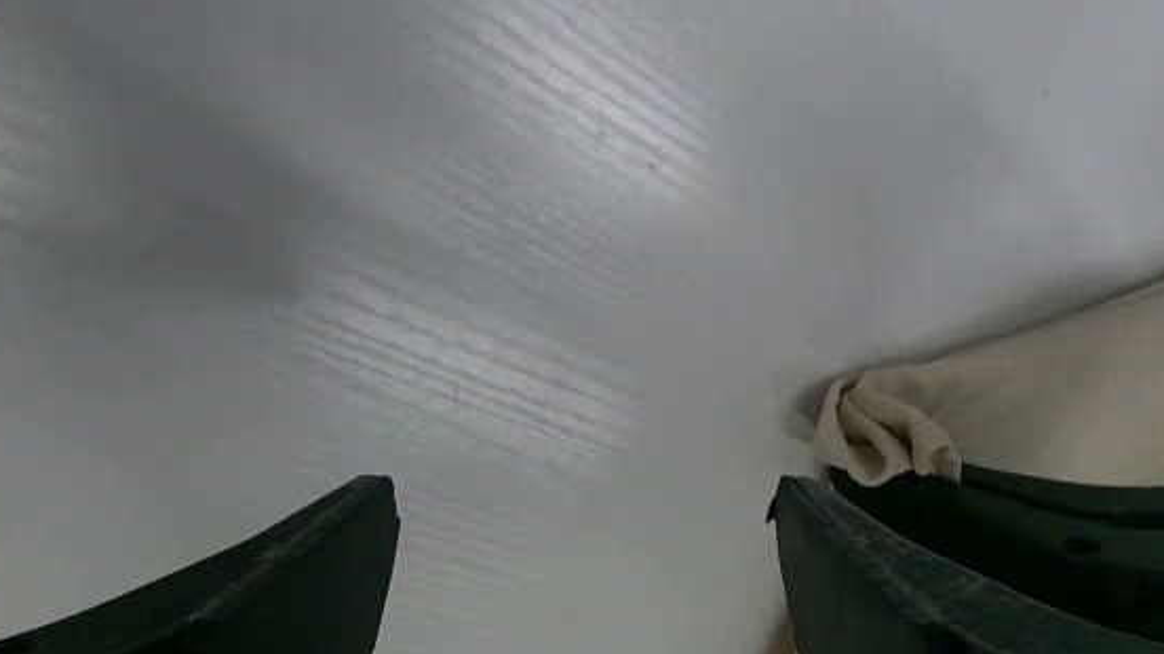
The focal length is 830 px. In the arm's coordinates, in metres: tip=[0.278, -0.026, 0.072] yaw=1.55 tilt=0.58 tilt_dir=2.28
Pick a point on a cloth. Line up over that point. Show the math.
Cloth: at (1097, 397)
Going straight down, the gripper lands at: (475, 347)
Gap right in the image ≈ 0.246 m
Gap up in the image ≈ -0.074 m
Image right, in the arm's axes = (cos(yaw), sin(yaw)) = (cos(1.55), sin(1.55)) = (0.021, 1.000)
Image up, in the arm's axes = (-sin(yaw), cos(yaw)) = (-1.000, 0.021)
Move = gap right * image right + gap up * image up = 0.246 * (0.021, 1.000) + (-0.074) * (-1.000, 0.021) = (0.079, 0.244) m
New position = tip + move = (0.278, -0.026) + (0.079, 0.244) = (0.357, 0.218) m
Distance to move = sqrt(0.079^2 + 0.244^2) = 0.256 m
Lined up already (within 0.02 m)? 0.256 >= 0.02, so no
